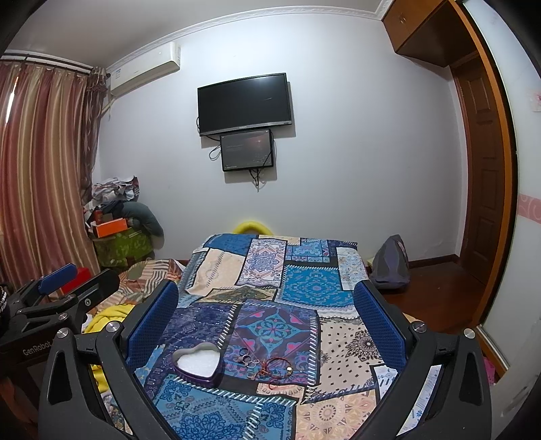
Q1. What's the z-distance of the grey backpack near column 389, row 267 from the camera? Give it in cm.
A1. Depth: 134.6 cm.

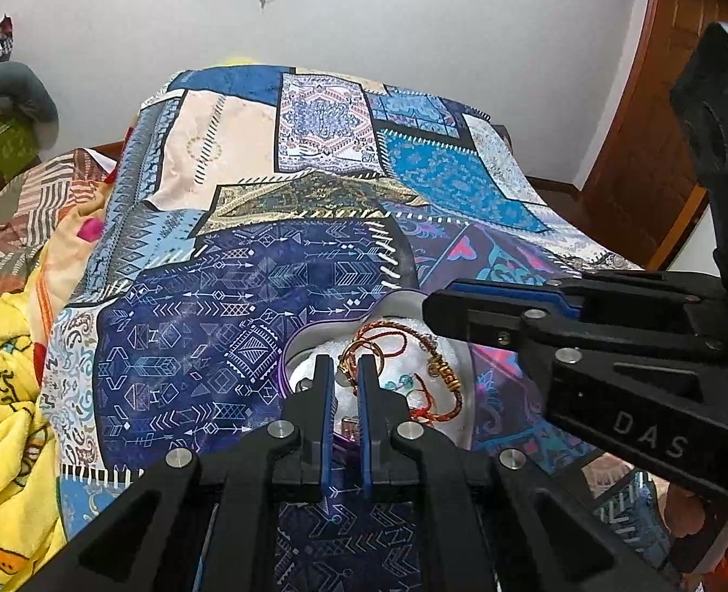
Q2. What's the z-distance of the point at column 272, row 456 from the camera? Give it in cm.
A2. Depth: 7.0 cm.

